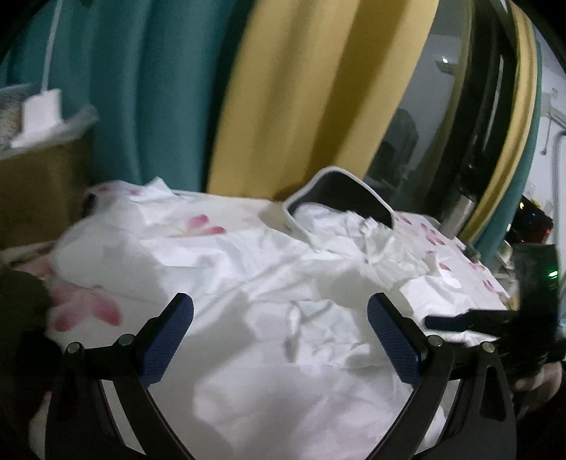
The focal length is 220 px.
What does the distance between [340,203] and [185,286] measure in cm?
33.7

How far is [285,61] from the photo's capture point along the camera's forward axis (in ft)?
0.784

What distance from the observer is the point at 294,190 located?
47.9 cm

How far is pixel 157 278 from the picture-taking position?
205mm

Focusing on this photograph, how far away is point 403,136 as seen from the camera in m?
0.813

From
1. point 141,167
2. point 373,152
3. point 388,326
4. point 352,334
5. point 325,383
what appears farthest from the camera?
point 373,152

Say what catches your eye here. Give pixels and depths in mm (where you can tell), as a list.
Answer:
- brown box (38,183)
- large white garment (276,318): 212 mm

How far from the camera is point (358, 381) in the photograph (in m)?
0.167

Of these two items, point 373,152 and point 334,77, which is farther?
point 373,152

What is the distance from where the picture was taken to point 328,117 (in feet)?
1.212

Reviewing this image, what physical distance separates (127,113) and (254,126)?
0.690ft

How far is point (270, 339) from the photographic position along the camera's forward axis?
0.187 m

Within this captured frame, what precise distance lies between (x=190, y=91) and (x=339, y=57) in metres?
0.271

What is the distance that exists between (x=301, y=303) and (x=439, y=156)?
1190mm

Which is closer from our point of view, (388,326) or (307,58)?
(388,326)

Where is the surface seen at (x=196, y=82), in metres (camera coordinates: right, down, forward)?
(-0.127, -0.227, 0.255)

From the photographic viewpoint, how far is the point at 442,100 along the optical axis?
0.746 meters

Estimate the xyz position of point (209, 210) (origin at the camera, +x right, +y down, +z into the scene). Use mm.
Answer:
(-115, -36, 342)
